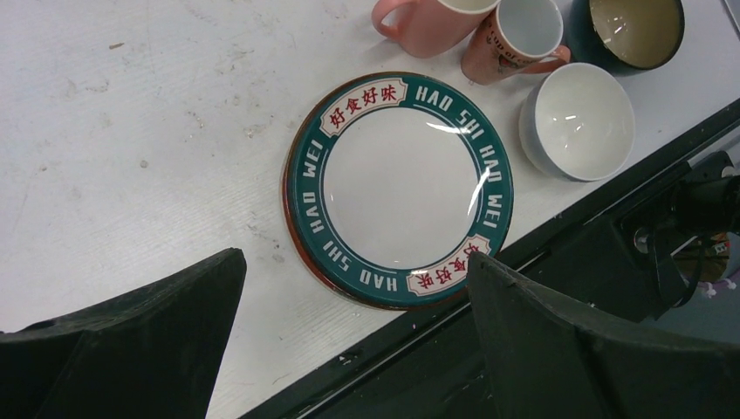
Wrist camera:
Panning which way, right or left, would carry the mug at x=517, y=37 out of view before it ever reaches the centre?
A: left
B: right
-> A
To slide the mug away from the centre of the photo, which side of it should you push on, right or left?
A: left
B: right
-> A
